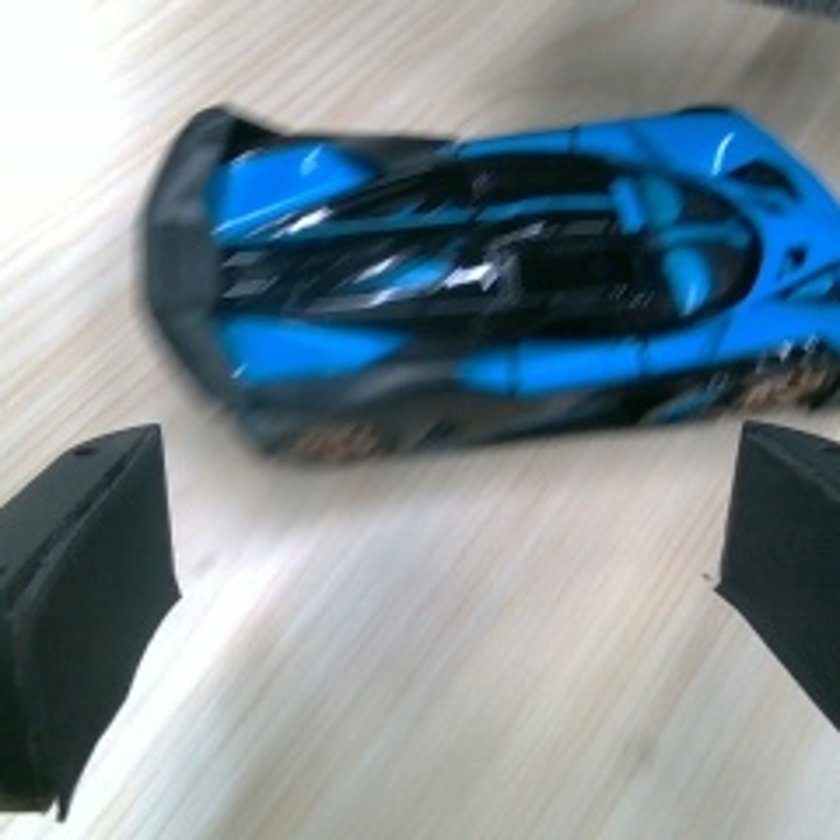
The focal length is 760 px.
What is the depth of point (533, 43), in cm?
21.2
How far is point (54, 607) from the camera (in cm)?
6.9
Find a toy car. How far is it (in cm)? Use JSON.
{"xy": [421, 292], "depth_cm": 14.2}
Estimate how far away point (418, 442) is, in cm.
15.0
